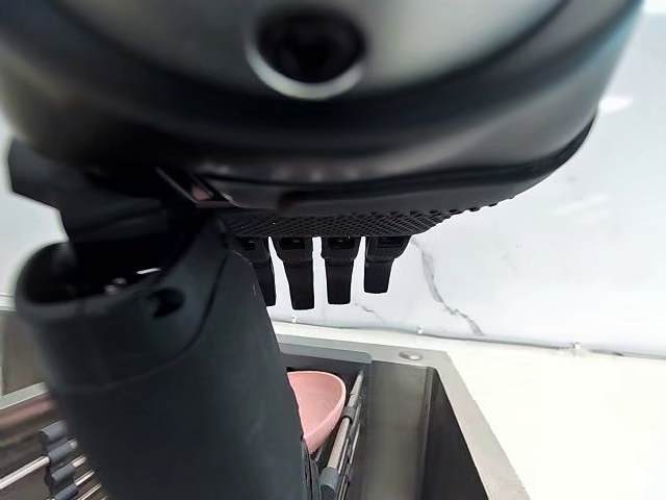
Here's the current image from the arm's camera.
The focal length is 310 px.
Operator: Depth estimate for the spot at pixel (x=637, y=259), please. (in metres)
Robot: Estimated at 0.444m.
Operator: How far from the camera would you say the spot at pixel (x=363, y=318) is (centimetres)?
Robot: Its depth is about 54.5cm.
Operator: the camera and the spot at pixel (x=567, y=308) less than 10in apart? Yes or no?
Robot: No
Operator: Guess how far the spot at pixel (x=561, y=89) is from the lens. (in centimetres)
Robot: I'd estimate 5.2cm.
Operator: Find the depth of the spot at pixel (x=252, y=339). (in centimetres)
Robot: That's 6.7cm.
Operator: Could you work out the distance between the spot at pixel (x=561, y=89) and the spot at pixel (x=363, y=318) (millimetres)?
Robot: I get 509mm.
